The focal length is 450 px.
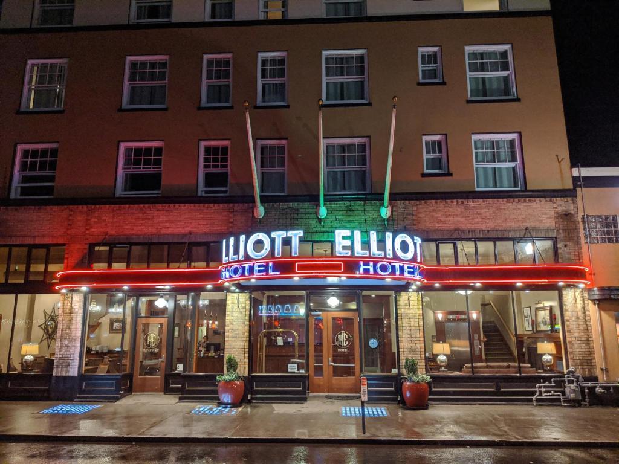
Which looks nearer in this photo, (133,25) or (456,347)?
(456,347)

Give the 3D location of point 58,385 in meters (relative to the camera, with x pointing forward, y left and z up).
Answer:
(15.99, 8.94, -5.49)

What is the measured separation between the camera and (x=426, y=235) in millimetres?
16328

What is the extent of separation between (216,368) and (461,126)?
12.9 m

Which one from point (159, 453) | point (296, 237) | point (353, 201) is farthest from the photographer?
point (353, 201)

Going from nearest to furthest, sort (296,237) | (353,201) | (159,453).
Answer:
(159,453), (296,237), (353,201)

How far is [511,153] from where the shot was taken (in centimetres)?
1736

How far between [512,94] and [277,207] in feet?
33.7

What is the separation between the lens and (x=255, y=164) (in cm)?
1656

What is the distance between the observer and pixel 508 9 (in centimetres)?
1820

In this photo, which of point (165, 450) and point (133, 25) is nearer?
point (165, 450)

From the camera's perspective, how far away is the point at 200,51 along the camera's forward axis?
18328 mm

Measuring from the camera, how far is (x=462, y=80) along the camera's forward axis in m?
17.5

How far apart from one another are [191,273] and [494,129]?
12549 millimetres

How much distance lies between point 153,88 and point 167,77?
749 mm

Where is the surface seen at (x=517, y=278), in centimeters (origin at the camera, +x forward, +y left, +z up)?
(1482, -689, -153)

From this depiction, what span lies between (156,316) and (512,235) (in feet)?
44.3

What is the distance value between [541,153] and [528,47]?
14.4 feet

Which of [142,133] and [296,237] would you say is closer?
[296,237]

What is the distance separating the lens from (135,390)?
54.3 ft

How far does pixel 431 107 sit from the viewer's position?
17406mm

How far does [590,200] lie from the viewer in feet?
54.2

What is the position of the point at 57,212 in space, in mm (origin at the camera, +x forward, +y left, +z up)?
(17297, 9716, 735)
